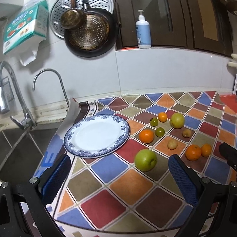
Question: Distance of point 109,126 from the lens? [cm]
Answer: 41.0cm

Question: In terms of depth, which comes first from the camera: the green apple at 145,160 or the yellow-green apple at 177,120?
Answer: The green apple

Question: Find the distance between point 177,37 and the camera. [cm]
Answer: 44.3cm

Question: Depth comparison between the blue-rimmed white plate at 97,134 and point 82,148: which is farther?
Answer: The blue-rimmed white plate at 97,134

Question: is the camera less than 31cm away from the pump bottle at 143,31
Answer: No

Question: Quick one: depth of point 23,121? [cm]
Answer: 46.1cm

